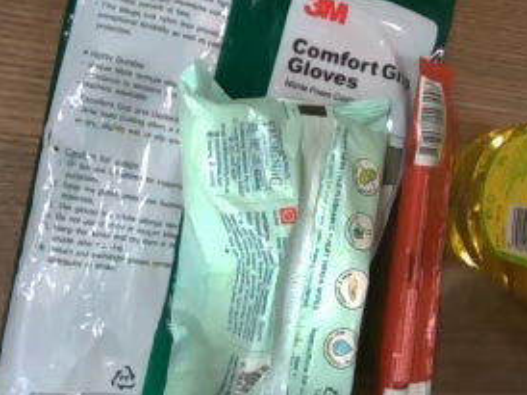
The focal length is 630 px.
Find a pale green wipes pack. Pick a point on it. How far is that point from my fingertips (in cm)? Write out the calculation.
Where the fingertips would meet: at (287, 379), depth ≈ 9.5 cm
Pale green wipes pack: at (283, 158), depth ≈ 19.4 cm
Forward = object depth - fingertip depth = 19.4 - 9.5 = 9.9 cm
Right of the fingertips ≈ -0.2 cm
Down from the fingertips ≈ -3.4 cm
Straight-line distance = sqrt(forward^2 + right^2 + down^2) = sqrt(9.9^2 + (-0.2)^2 + (-3.4)^2) = 10.5 cm
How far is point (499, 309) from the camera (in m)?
0.261
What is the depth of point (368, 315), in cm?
23.2
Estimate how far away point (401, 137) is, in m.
0.230
